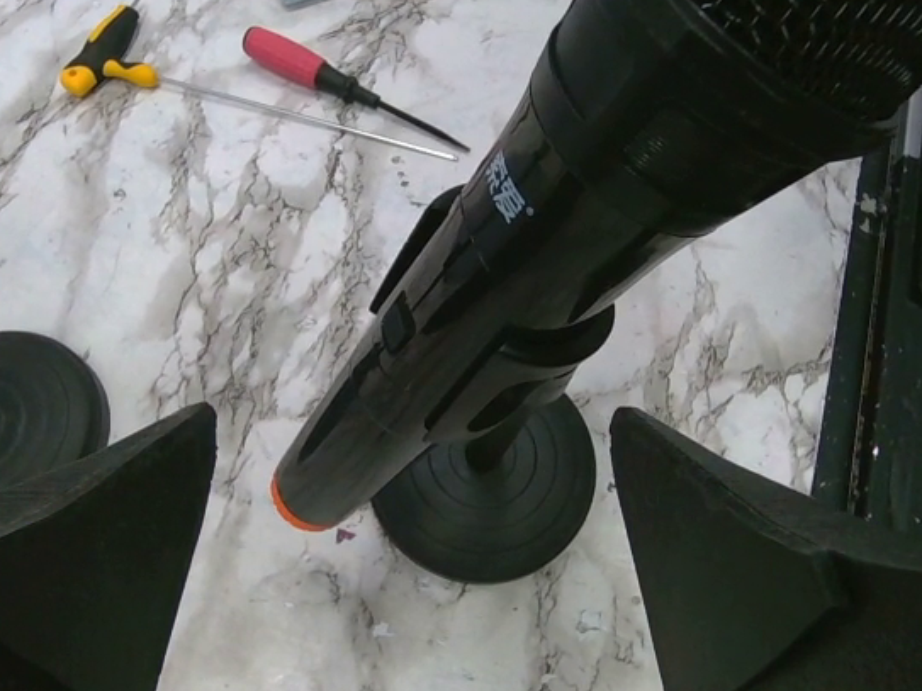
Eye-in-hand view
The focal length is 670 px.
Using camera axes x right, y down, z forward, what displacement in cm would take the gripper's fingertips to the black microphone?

3.8, -5.0, -7.5

